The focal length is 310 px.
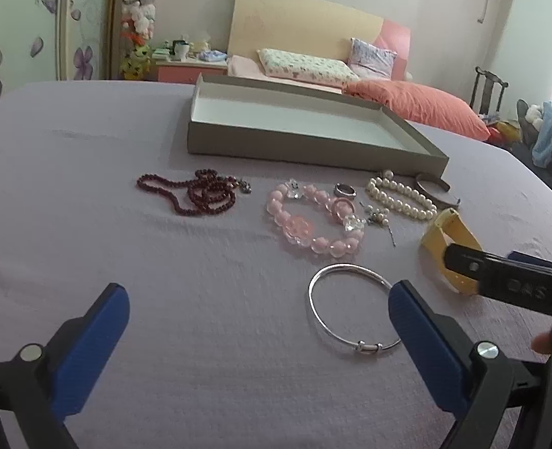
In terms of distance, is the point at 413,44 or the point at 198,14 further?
the point at 413,44

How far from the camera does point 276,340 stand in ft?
0.544

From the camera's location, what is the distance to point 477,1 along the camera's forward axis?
6.515 feet

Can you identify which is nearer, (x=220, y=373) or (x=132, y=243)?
(x=220, y=373)

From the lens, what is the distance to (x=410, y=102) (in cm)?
125.5

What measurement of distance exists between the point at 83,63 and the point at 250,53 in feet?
3.861

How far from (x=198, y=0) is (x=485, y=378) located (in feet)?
7.828

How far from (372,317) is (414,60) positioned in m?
2.878

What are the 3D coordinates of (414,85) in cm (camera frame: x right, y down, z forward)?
(73.3, -70.7, 140.0)

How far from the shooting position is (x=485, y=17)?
2.097 meters

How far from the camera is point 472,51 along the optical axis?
233.8cm

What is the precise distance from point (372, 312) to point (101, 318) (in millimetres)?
163

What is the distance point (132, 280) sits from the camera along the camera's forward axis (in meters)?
0.173

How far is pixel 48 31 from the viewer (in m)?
0.896

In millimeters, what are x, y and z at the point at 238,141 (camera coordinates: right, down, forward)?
(-36, -80, 297)

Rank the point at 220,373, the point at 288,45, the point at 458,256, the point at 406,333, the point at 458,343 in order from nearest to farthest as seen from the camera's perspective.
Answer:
1. the point at 458,343
2. the point at 406,333
3. the point at 220,373
4. the point at 458,256
5. the point at 288,45

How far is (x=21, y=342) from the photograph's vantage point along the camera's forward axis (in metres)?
0.118

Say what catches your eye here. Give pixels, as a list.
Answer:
- silver bangle [351,310]
